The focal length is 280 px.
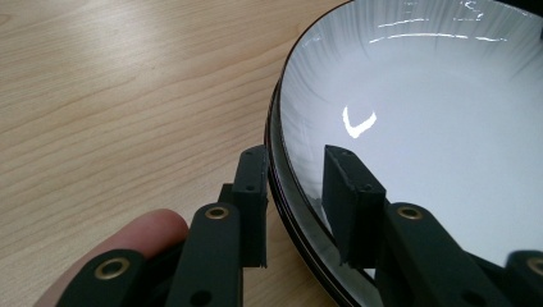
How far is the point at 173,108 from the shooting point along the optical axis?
0.168 meters

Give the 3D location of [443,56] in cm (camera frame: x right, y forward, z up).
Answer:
(11.2, 18.0, 6.3)

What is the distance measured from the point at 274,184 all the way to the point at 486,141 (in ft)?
0.479

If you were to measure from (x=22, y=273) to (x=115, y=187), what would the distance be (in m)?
0.047

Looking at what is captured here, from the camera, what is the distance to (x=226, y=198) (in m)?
0.080

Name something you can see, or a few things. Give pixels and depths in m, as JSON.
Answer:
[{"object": "plate", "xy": [415, 128], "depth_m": 0.166}]

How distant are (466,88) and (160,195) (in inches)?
7.72

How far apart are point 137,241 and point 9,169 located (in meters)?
0.117

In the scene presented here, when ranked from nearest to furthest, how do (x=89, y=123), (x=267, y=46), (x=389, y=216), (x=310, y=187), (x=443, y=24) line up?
(x=389, y=216) < (x=310, y=187) < (x=89, y=123) < (x=443, y=24) < (x=267, y=46)

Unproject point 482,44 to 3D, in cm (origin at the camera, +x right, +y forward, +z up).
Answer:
(13.4, 17.5, 7.0)

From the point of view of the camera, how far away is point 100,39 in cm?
19.0

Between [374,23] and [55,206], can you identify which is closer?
[55,206]

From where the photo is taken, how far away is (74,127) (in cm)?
15.1

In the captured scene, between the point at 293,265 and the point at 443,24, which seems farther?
the point at 443,24

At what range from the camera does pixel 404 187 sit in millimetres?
142

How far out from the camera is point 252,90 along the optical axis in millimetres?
184

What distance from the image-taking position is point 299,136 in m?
0.132

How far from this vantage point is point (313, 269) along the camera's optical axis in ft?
0.286
